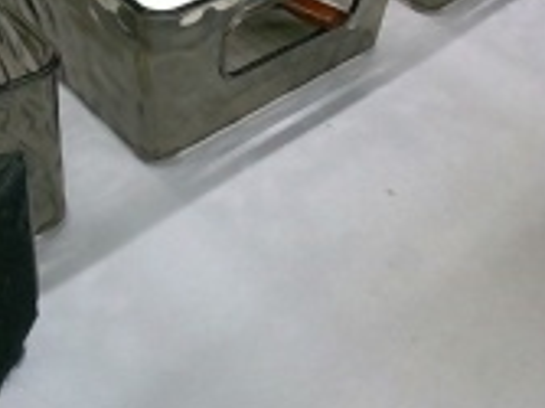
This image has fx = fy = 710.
What depth would a depth sensor at the camera report for the spot at pixel 357,275?
A) 36 mm
B) 71 mm
C) 273 mm
D) 139 mm
C
Need depth of the spot at pixel 354,86 from the camera.
A) 673 mm
B) 179 mm
C) 347 mm
D) 92 mm
C
Can you measure the spot at pixel 321,314 to the spot at pixel 53,305?
A) 95 mm
B) 180 mm
A
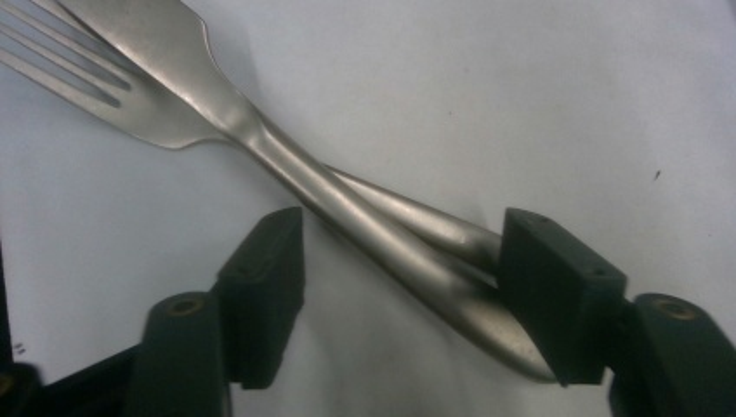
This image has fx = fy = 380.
What depth would a depth sensor at the camera report for the fork at 82,73?
A) 112 mm
B) 60 mm
C) 32 mm
D) 210 mm
A
Need depth of the metal knife at 261,138 from the camera.
A) 313 mm
B) 184 mm
C) 534 mm
D) 108 mm
D
Can you measure the metal knife at 261,138 to the fork at 82,73?
A) 100 mm
B) 59 mm
B
